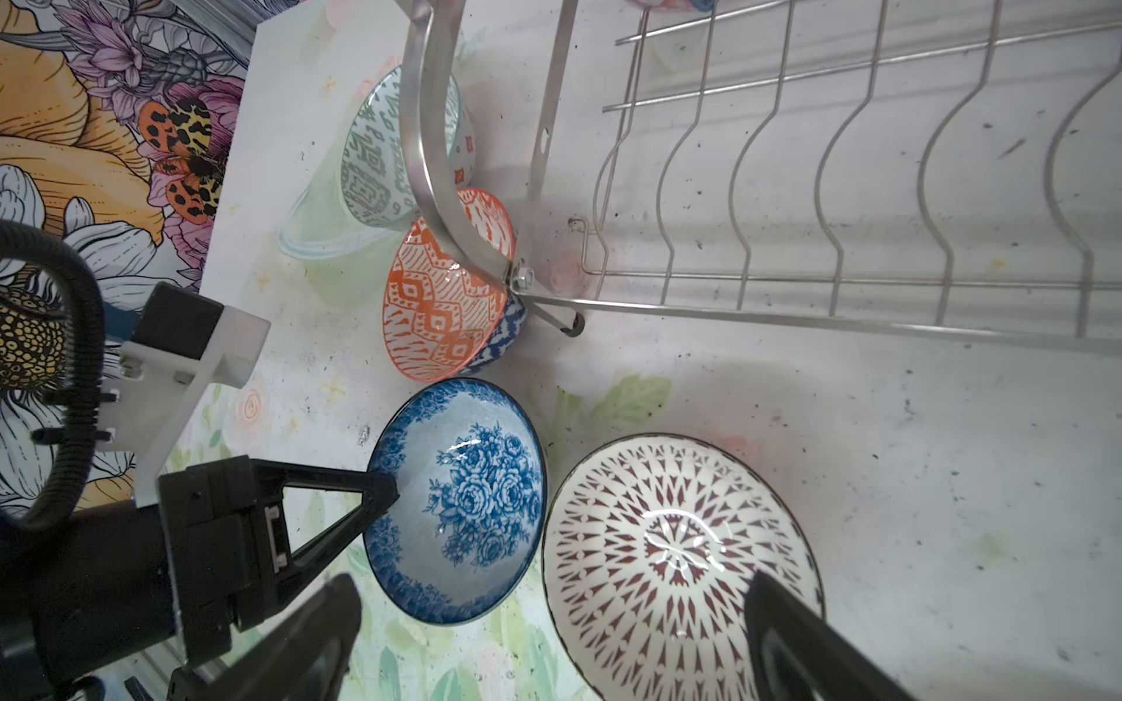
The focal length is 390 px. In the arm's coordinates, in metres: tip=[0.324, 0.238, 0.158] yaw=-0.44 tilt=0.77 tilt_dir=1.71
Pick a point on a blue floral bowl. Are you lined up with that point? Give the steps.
Blue floral bowl: at (453, 538)
Where the gripper would land, going straight down: (659, 509)
Gap right in the image ≈ -0.123 m
Gap up in the image ≈ -0.021 m
Image right, in the arm's axes = (cos(yaw), sin(yaw)) = (cos(-0.44), sin(-0.44)) = (0.905, -0.426)
Image up, in the arm's axes = (-sin(yaw), cos(yaw)) = (0.426, 0.905)
Move = gap right · image right + gap up · image up = -0.123 · (0.905, -0.426) + (-0.021) · (0.426, 0.905) = (-0.120, 0.033) m
New position = tip + move = (0.324, 0.238) + (-0.120, 0.033) = (0.204, 0.271) m
Length of the move = √((-0.120)² + 0.033²) = 0.124 m
Lined up (within 0.02 m)? 0.124 ≥ 0.02, so no
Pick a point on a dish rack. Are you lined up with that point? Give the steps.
Dish rack: at (909, 81)
Where the gripper would land, going straight down: (659, 509)
Gap right in the image ≈ 0.128 m
Gap up in the image ≈ 0.198 m
Image right, in the arm's axes = (cos(yaw), sin(yaw)) = (cos(-0.44), sin(-0.44)) = (0.905, -0.426)
Image up, in the arm's axes = (-sin(yaw), cos(yaw)) = (0.426, 0.905)
Move = gap right · image right + gap up · image up = 0.128 · (0.905, -0.426) + 0.198 · (0.426, 0.905) = (0.200, 0.125) m
New position = tip + move = (0.324, 0.238) + (0.200, 0.125) = (0.524, 0.363) m
Length of the move = √(0.200² + 0.125²) = 0.236 m
Lined up (within 0.02 m)? 0.236 ≥ 0.02, so no
